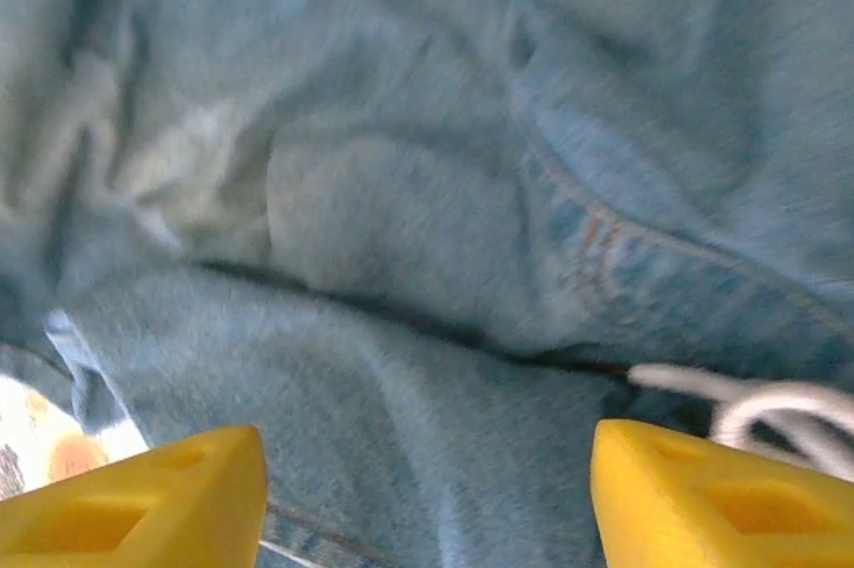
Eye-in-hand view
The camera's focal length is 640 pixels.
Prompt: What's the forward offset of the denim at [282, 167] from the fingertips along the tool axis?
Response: 188 mm

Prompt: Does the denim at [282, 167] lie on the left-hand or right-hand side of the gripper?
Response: left

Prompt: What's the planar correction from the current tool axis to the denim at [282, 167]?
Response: 59 mm left, 27 mm down

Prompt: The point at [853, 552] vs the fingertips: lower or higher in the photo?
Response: lower

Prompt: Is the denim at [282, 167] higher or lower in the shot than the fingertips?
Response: higher

